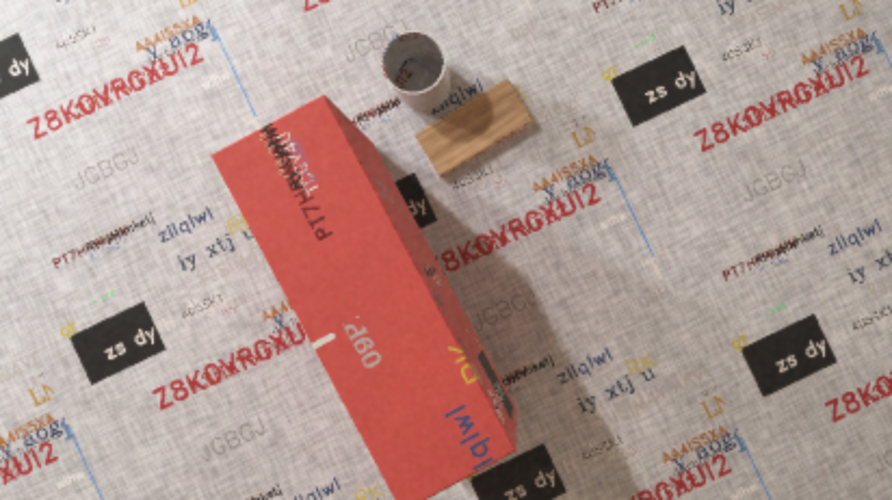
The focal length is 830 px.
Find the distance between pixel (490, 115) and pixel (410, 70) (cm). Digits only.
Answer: 5.4
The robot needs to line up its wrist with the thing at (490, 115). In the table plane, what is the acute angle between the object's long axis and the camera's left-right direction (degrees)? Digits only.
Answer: 31
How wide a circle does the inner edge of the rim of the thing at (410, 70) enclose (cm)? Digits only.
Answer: 3.1
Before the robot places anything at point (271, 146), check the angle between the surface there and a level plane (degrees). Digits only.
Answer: 0
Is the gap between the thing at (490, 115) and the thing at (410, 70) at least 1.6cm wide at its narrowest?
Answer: no
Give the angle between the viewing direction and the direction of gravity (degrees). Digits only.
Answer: 5
